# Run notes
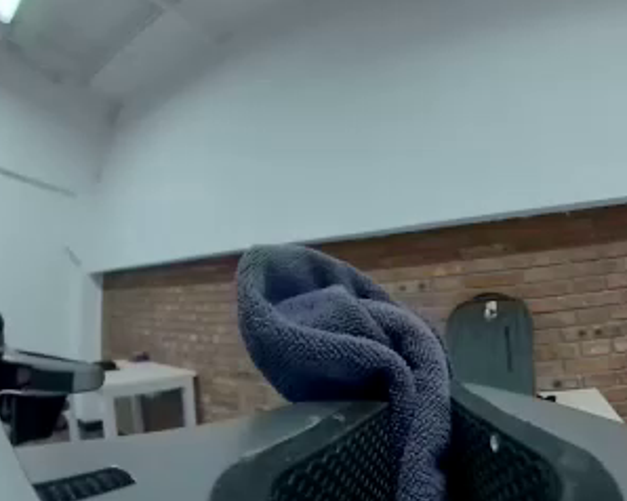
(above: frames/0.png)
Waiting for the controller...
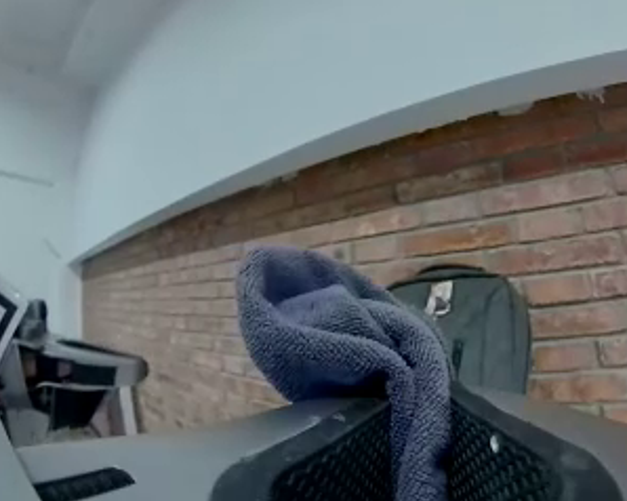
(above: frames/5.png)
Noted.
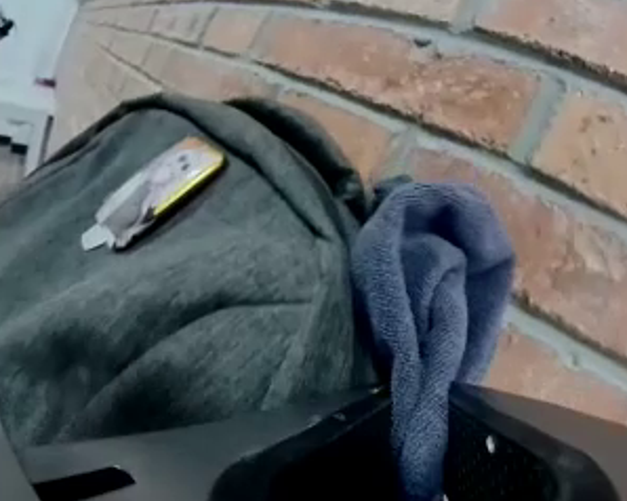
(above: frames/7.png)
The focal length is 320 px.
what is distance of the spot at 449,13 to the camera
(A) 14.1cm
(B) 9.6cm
(A) 14.1cm
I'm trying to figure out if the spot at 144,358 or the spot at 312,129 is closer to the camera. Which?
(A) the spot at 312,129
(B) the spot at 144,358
(B) the spot at 144,358
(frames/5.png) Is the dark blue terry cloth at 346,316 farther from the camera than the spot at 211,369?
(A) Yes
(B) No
(B) No
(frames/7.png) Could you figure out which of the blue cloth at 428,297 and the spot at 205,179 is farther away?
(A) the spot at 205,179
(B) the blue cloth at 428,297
(A) the spot at 205,179
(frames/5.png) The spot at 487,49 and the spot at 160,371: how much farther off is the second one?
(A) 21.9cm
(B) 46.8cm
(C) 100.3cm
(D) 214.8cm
(C) 100.3cm
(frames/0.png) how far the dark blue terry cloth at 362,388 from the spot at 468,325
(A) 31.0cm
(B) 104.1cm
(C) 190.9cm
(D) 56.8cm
(B) 104.1cm
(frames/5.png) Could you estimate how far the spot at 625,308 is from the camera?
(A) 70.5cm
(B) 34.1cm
(B) 34.1cm
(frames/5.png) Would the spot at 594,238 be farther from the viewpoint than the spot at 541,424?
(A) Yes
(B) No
(A) Yes
